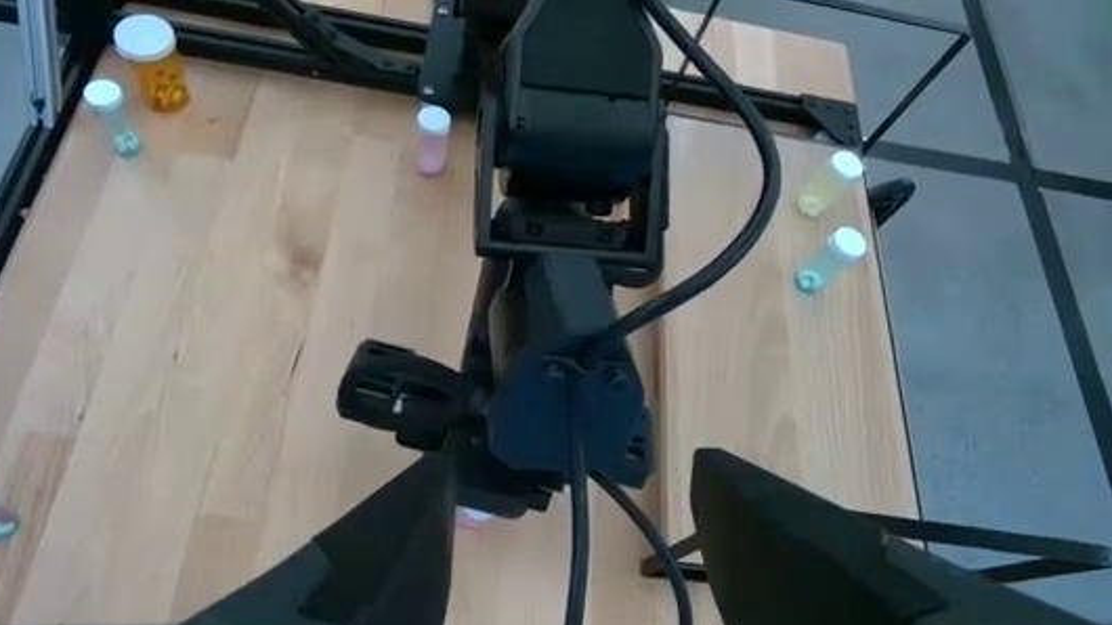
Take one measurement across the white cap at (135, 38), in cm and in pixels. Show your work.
True span ≈ 4.7 cm
Opposite edges: (114, 38), (175, 38)
Span in pixels = 175 - 114 = 61 px
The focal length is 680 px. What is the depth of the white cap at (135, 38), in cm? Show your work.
Distance = focal length × true span / span in pixels = 680 × 4.7 / 61 = 52.4 cm
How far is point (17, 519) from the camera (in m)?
0.45
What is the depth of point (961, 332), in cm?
167.3
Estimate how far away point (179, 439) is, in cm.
48.5
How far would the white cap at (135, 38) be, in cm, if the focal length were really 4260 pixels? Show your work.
Distance = focal length × true span / span in pixels = 4260 × 4.7 / 61 = 328.2 cm
